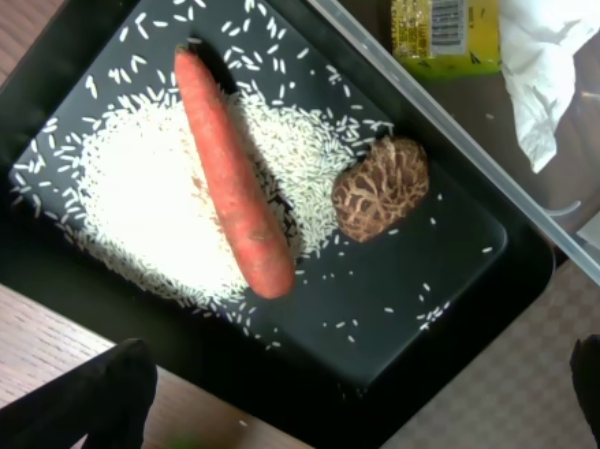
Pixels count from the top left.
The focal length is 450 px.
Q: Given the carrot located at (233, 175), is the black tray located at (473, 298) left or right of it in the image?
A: Right
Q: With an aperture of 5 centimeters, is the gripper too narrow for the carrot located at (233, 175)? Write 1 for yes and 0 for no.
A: 0
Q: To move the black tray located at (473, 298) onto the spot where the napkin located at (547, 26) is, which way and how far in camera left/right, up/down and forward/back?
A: 2 centimeters right, then 15 centimeters up, then 7 centimeters back
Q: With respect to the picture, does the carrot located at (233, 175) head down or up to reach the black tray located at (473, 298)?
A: Down
